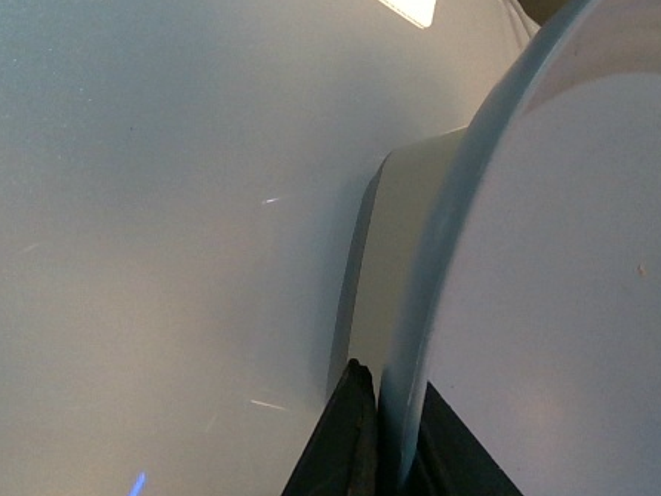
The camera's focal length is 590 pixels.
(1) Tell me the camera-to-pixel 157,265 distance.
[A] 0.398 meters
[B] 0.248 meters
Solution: [A] 0.398 meters
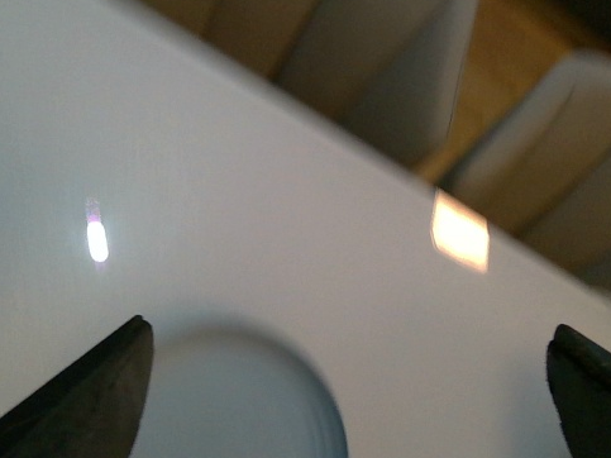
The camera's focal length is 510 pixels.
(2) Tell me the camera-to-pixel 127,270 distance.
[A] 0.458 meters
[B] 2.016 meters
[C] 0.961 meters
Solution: [A] 0.458 meters
